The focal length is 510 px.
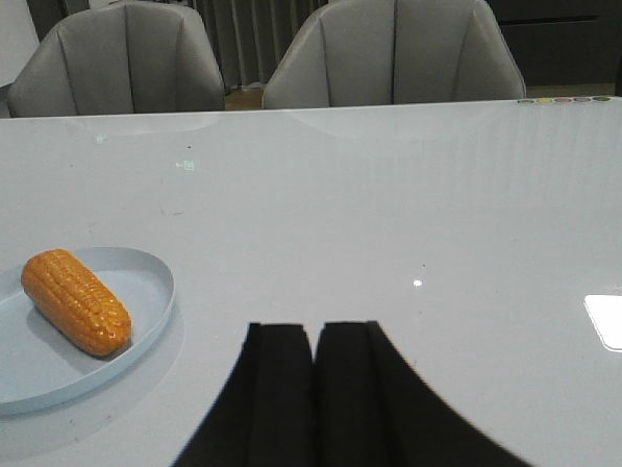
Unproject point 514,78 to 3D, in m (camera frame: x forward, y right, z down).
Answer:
(0.881, 0.347, -0.265)

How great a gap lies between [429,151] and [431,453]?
63.4 centimetres

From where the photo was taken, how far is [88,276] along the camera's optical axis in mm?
398

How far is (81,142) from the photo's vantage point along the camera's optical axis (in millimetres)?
809

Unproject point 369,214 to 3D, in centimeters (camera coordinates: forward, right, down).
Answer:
(53.5, 6.1, -2.0)

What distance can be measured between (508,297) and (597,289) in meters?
0.07

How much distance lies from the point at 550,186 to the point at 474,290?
0.22 metres

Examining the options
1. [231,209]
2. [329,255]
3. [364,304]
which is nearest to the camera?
[364,304]

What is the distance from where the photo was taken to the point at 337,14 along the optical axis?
0.99m

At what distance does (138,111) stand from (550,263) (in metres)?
1.04

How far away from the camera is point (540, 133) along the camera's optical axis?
2.289 ft

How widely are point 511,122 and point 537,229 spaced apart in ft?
1.03

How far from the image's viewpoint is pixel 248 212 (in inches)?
22.03

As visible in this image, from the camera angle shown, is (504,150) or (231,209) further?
(504,150)

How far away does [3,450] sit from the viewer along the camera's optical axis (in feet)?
1.02

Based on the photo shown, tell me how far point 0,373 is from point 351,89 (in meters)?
0.81

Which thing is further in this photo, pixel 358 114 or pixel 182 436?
pixel 358 114

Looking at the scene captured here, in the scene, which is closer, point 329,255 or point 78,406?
point 78,406

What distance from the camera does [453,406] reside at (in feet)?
1.04

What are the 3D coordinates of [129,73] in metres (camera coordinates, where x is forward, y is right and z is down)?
(1.188, -0.421, -0.372)

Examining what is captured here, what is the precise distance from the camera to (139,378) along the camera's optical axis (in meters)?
0.35

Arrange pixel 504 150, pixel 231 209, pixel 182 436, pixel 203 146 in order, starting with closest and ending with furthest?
1. pixel 182 436
2. pixel 231 209
3. pixel 504 150
4. pixel 203 146

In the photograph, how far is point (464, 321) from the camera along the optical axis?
0.38m
